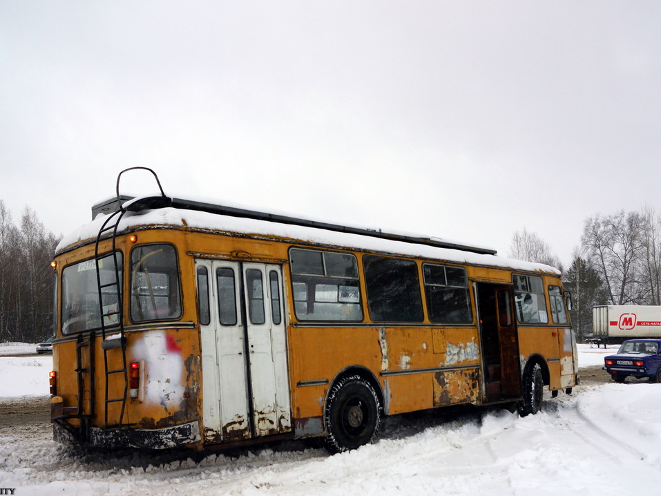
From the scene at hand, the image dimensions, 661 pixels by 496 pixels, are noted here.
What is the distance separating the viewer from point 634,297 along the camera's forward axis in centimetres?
6187

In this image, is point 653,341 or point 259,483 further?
point 653,341

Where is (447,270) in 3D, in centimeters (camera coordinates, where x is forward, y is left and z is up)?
(1086, -224, -43)

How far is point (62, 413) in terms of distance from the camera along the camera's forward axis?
7.11 m

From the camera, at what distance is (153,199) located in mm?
7147

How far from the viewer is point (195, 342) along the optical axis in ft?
21.7

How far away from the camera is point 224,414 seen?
6.72 metres

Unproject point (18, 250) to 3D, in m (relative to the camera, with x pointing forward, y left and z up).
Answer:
(55.47, 29.95, -0.24)

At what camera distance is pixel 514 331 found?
12.1 metres

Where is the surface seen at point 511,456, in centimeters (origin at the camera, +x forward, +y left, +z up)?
(721, -230, -265)

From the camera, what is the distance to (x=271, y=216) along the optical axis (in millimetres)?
8484

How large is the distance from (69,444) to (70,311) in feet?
5.58

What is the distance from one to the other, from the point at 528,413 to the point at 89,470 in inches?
348

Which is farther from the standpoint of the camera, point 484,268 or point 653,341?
point 653,341

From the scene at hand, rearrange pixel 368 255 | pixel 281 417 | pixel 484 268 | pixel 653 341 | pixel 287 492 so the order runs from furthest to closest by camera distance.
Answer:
pixel 653 341 → pixel 484 268 → pixel 368 255 → pixel 281 417 → pixel 287 492

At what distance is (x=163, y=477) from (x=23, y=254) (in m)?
56.6

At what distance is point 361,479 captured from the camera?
20.5ft

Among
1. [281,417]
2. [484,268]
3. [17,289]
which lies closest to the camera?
[281,417]

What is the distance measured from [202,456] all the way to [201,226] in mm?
3154

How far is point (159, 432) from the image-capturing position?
6.16 meters

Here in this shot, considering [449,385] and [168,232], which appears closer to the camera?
[168,232]

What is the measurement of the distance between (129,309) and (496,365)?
831cm

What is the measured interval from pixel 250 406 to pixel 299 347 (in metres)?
1.07
